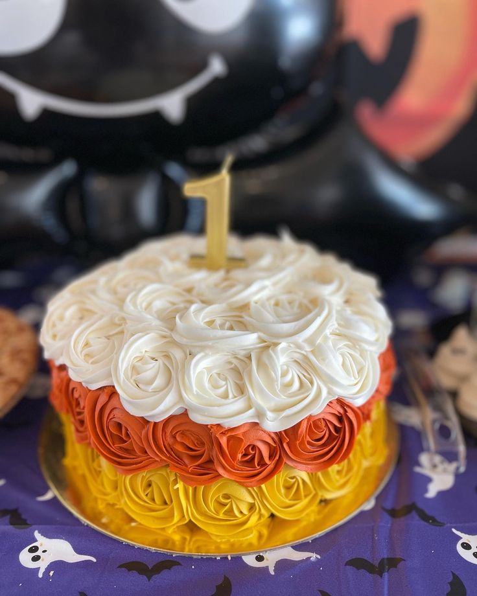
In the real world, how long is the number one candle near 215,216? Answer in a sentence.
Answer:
I'd put the number one candle near 215,216 at 3.0 inches.
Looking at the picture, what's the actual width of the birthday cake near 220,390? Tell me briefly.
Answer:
Maybe 8.1 inches.
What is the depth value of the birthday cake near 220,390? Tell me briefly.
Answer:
Depth: 19.3 inches.
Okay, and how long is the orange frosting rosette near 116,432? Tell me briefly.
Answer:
Roughly 2.2 inches.
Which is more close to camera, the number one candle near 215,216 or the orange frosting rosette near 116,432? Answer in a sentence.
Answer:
The orange frosting rosette is closer.
